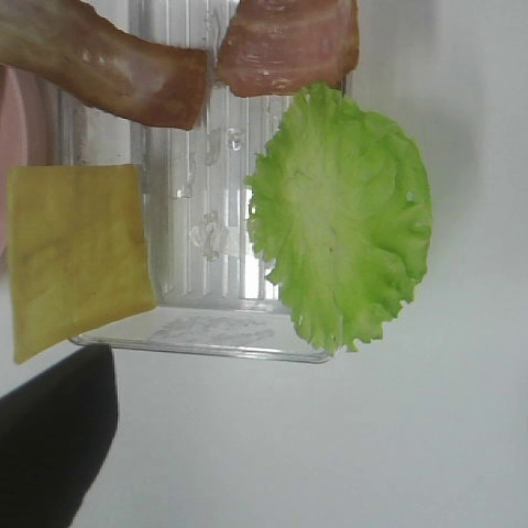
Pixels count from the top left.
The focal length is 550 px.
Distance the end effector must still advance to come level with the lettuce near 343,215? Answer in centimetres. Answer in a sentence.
Along the tool axis, the lettuce near 343,215 sits beyond the tool tip by 11.6 centimeters.
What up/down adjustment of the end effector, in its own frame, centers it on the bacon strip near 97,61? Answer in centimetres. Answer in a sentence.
In the gripper frame, the bacon strip near 97,61's up/down displacement from the approach line is 5.9 centimeters up.
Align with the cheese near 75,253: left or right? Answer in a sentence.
Compared with the jaws, the cheese near 75,253 is off to the left.
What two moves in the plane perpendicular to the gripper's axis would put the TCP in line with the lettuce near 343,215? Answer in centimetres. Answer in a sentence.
To face the lettuce near 343,215 head-on, the hand should translate 0.9 centimeters right and 0.2 centimeters up.
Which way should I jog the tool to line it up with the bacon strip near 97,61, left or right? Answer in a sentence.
Relative to my fingers, the bacon strip near 97,61 is on my left.
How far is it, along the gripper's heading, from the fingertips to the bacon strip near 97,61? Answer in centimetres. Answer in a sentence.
The gripper's remaining advance to be level with the bacon strip near 97,61 is 17.8 centimeters.
